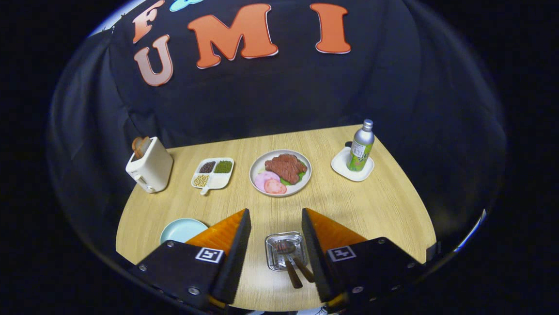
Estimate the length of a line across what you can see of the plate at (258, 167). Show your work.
True size ≈ 21.0 cm
Edge pixels: (249, 173), (311, 173)
Size in the image = 311 - 249 = 62 px
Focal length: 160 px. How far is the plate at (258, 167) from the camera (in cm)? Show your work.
Depth = focal length × true size / size in the image = 160 × 21.0 / 62 = 54.2 cm
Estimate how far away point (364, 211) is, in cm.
36.4
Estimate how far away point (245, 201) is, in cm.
46.4
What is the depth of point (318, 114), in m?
0.703
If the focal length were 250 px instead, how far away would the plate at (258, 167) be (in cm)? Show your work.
Depth = focal length × true size / size in the image = 250 × 21.0 / 62 = 84.7 cm
